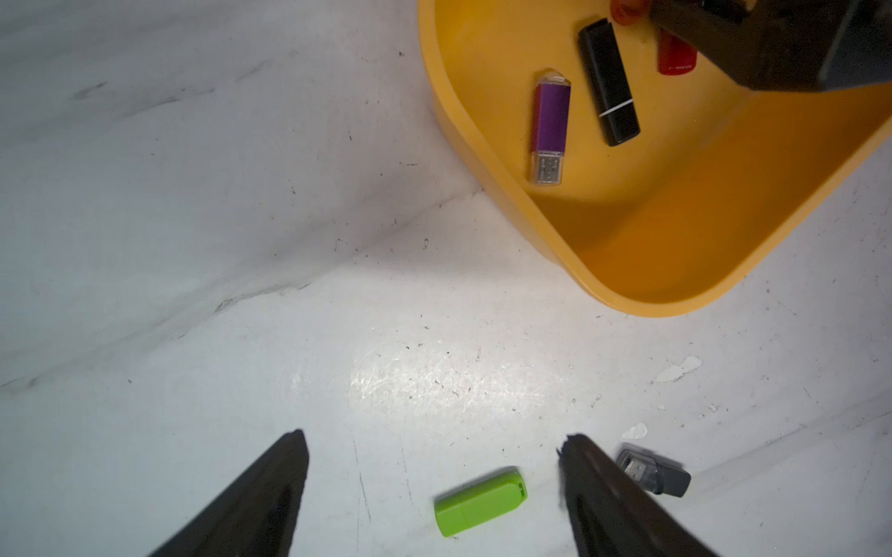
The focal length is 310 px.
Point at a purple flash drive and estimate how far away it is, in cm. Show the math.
Pixel: (549, 114)
Opposite edges: (533, 126), (566, 129)
Apparent size = sqrt((566 - 533)^2 + (129 - 126)^2) = 33 px
Physical size ≈ 1.7 cm
Depth = focal length * physical size / apparent size = 310 * 1.7 / 33 = 16.0 cm
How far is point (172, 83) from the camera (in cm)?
14.7
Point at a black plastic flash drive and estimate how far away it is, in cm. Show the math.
Pixel: (609, 82)
Opposite edges: (591, 87), (626, 77)
Apparent size = sqrt((626 - 591)^2 + (87 - 77)^2) = 36 px
Physical size ≈ 1.8 cm
Depth = focal length * physical size / apparent size = 310 * 1.8 / 36 = 15.5 cm
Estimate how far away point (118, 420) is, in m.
0.166
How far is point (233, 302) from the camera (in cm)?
16.4
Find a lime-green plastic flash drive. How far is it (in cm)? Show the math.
Pixel: (479, 504)
Opposite edges: (436, 522), (524, 484)
Apparent size = sqrt((524 - 436)^2 + (522 - 484)^2) = 96 px
Physical size ≈ 5.8 cm
Depth = focal length * physical size / apparent size = 310 * 5.8 / 96 = 18.7 cm
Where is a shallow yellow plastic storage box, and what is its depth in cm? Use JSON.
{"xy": [677, 270], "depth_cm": 14.1}
